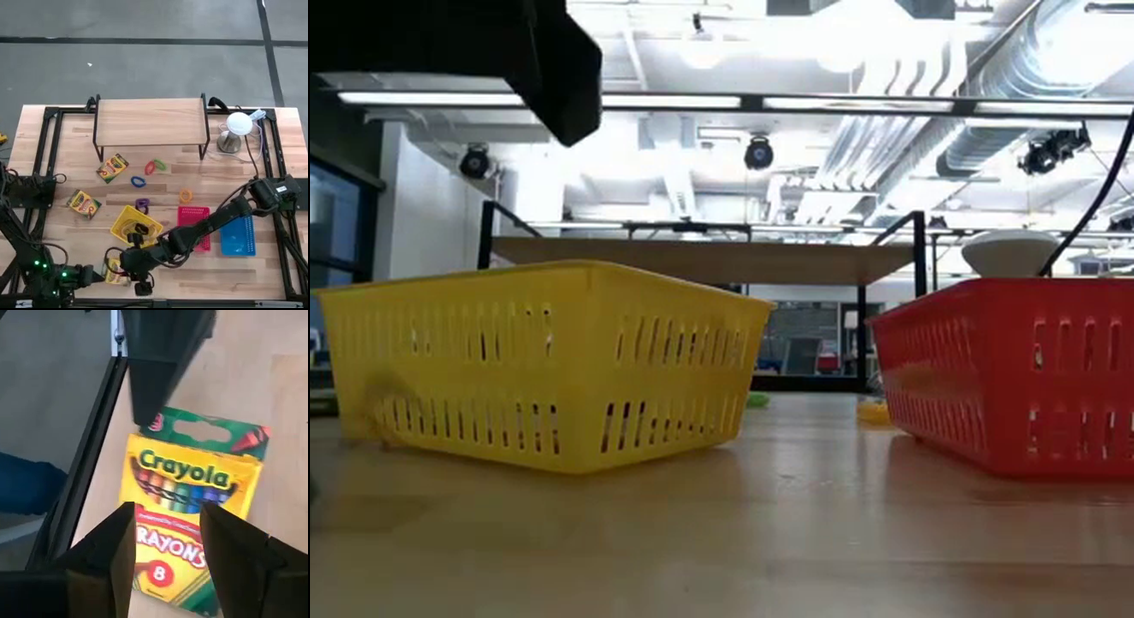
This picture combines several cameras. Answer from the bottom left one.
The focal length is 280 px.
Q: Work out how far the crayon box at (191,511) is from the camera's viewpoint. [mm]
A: That's 146 mm.
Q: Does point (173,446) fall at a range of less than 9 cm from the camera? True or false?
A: False
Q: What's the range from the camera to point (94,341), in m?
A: 1.616 m or so.
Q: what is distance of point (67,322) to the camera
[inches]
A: I'd say 69.5 in.
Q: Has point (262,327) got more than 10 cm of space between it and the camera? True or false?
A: True
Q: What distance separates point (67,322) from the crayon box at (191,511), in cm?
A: Best guess: 195.8 cm.
